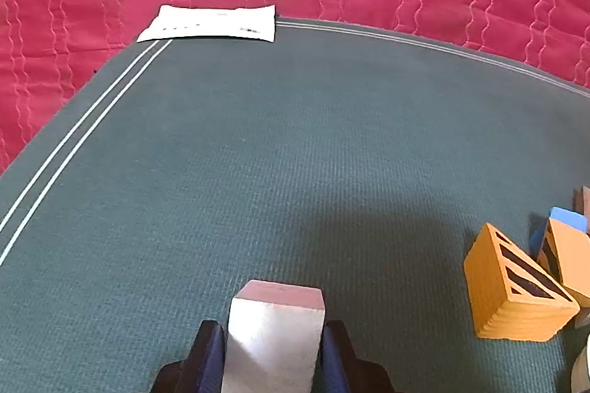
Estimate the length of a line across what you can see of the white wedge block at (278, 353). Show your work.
True span ≈ 2.7 cm
Endpoints: (226, 346), (317, 359)
Span in the image = √((317 - 226)² + (359 - 346)²) = 92 px
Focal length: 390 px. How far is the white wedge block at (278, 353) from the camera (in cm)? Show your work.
Depth = focal length · true span / span in the image = 390 · 2.7 / 92 = 11.4 cm
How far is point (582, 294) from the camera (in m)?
0.126
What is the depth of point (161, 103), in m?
0.266
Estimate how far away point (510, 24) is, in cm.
39.9
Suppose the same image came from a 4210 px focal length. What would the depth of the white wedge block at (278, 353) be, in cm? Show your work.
Depth = focal length · true span / span in the image = 4210 · 2.7 / 92 = 123.6 cm
